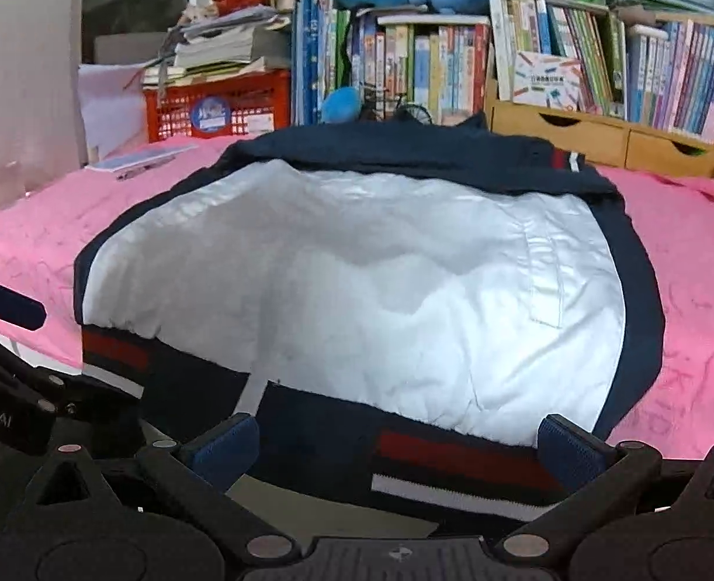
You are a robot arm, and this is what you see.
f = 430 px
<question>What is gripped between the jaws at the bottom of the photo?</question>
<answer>Nothing, they are open</answer>
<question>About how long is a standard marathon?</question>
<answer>About 42.2 kilometres</answer>
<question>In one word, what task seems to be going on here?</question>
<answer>Folding</answer>
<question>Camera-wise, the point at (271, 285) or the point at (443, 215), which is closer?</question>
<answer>the point at (271, 285)</answer>
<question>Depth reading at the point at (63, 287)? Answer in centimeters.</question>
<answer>around 31.6 centimetres</answer>
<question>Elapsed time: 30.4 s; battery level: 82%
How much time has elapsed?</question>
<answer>The elapsed time is 30.4 seconds.</answer>
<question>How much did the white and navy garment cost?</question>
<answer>Can't tell from the photo</answer>
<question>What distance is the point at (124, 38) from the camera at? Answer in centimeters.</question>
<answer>around 75.2 centimetres</answer>
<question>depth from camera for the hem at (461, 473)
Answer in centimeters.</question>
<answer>around 18.7 centimetres</answer>
